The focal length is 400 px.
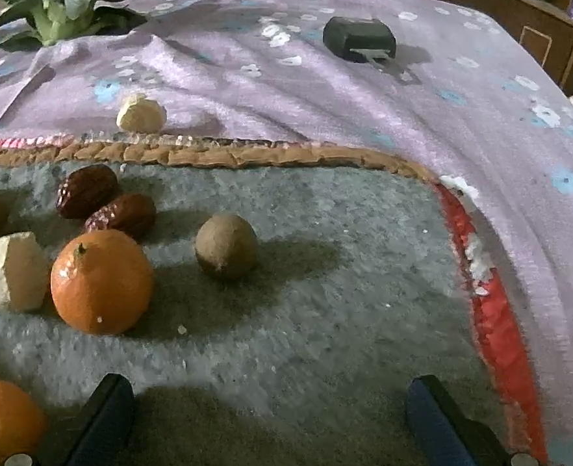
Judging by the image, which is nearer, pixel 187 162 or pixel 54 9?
pixel 187 162

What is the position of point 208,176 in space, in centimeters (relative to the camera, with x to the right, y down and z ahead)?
(-3.5, -2.6, 17.6)

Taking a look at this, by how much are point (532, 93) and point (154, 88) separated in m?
0.30

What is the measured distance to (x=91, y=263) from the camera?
4.24 inches

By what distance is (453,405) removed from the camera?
8.9 cm

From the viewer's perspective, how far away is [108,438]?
84 millimetres

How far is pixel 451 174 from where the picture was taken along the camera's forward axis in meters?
0.20

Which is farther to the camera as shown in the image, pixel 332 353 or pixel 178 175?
pixel 178 175

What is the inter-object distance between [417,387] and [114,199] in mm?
141

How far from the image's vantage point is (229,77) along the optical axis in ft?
0.83

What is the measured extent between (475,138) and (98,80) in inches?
10.30

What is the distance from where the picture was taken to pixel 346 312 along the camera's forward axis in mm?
134

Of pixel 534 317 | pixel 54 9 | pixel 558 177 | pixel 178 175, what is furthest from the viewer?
pixel 54 9

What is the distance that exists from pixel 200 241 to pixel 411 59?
0.27 metres

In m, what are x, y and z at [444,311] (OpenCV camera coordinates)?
(0.057, 0.027, 0.134)

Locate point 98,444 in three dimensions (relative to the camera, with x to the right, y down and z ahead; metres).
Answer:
(-0.045, 0.049, 0.078)

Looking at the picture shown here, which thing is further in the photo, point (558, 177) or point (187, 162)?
point (558, 177)

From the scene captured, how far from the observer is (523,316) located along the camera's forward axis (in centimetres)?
13.9

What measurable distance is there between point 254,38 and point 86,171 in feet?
0.74

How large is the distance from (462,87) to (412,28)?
0.14 metres

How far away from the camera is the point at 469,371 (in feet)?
0.39

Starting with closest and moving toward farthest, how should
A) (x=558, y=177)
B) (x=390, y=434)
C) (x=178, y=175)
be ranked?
(x=390, y=434) → (x=178, y=175) → (x=558, y=177)

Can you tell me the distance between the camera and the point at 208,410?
4.32 inches
